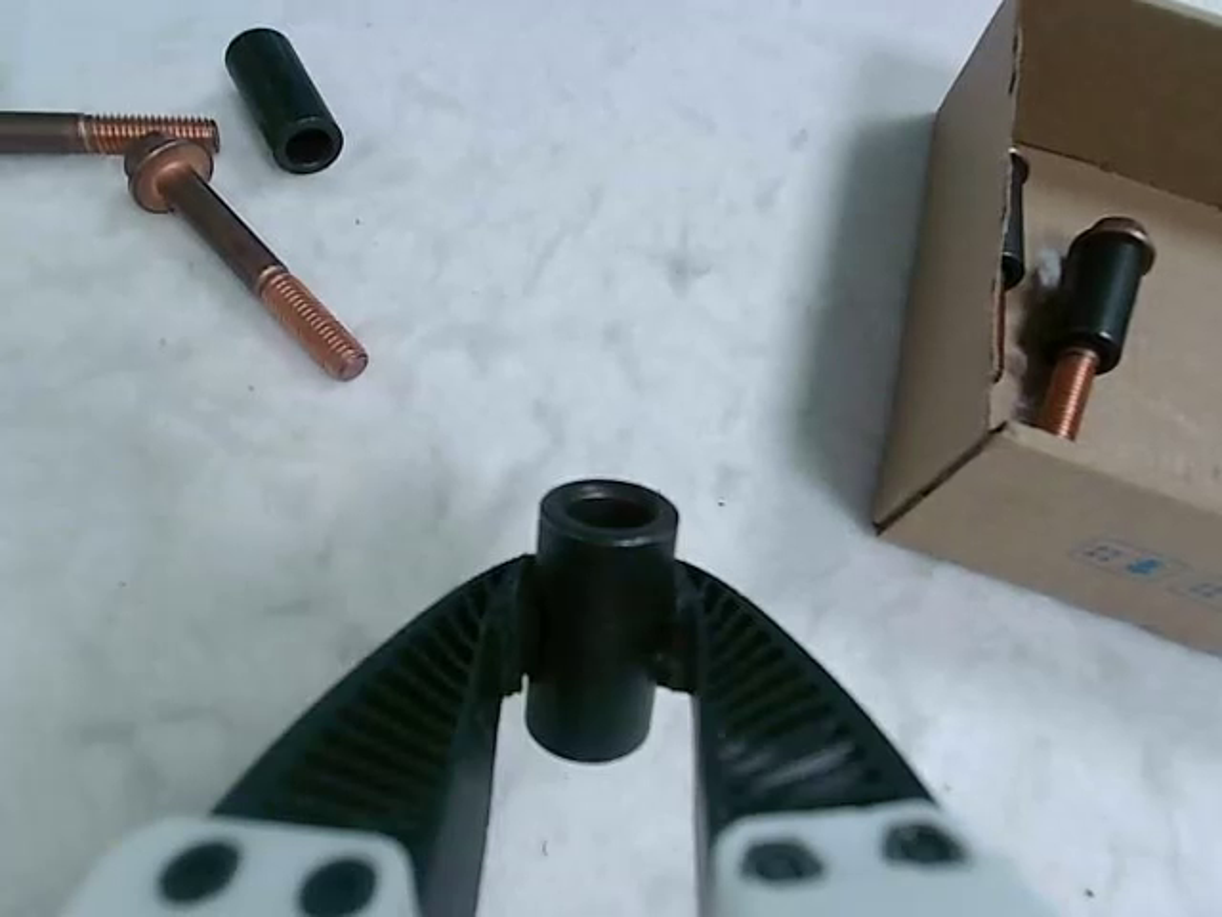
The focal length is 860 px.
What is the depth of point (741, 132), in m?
0.25
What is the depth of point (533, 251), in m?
0.22
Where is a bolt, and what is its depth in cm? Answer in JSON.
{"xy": [167, 170], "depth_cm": 20.1}
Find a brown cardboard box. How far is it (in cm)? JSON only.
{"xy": [1100, 86], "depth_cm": 23.1}
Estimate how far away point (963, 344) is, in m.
0.18
